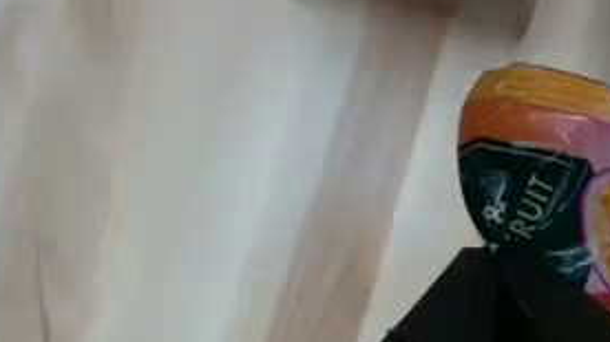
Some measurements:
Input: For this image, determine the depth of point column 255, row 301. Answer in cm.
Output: 24.3 cm
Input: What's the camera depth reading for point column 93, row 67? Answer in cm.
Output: 25.9 cm
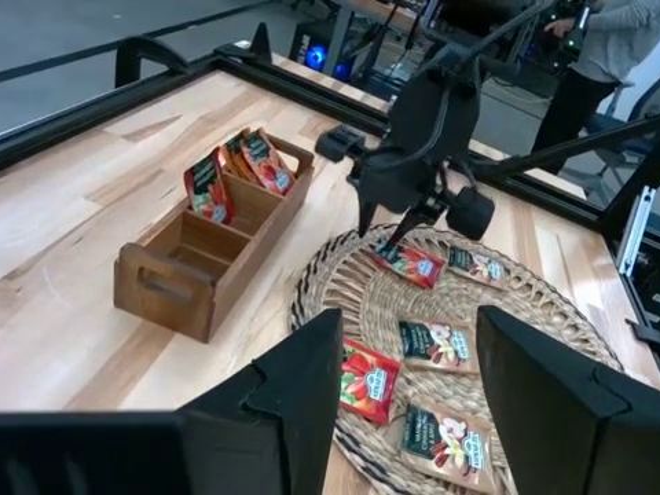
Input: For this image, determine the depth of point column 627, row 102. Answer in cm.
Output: 289.1 cm
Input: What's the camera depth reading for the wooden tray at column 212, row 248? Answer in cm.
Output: 41.2 cm
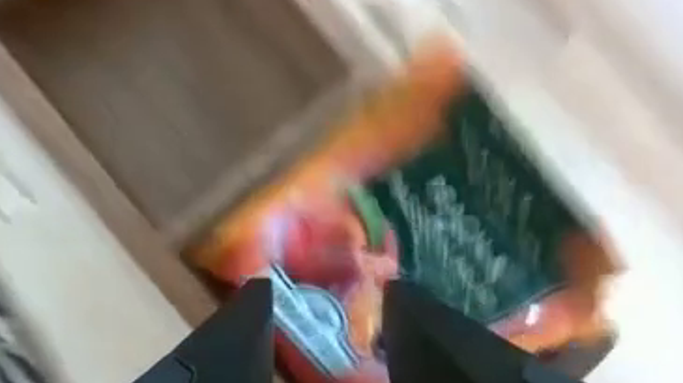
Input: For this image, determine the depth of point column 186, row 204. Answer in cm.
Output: 18.4 cm
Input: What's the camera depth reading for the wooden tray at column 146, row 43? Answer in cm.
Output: 18.4 cm
